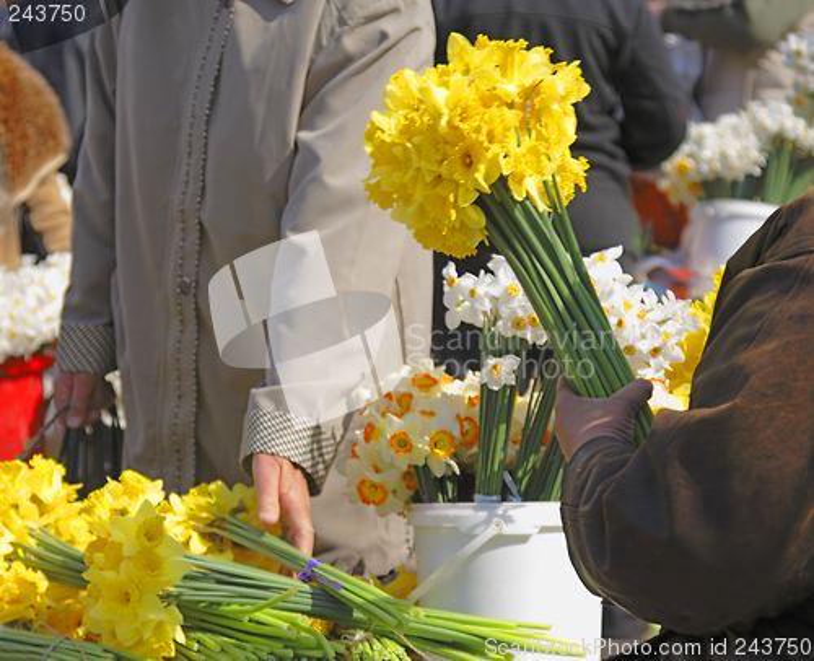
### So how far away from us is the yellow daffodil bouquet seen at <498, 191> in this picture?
approx. 1157 mm

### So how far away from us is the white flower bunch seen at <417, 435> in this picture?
approx. 1328 mm

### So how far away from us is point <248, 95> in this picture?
approx. 1505 mm

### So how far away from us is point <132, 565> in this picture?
approx. 1233 mm

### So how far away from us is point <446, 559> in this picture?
approx. 1302 mm

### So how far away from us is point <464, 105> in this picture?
approx. 1130 mm

